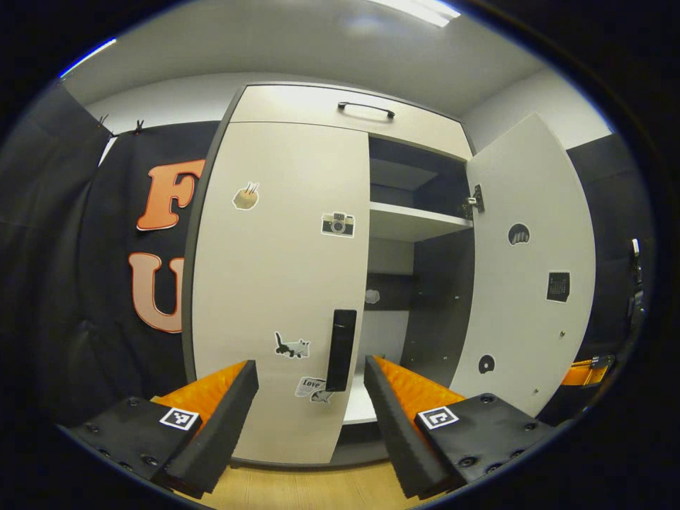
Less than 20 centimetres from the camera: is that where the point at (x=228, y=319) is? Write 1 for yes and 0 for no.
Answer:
0
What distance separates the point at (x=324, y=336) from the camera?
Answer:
Close to 30 centimetres.
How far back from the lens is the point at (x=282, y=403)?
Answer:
Close to 27 centimetres.
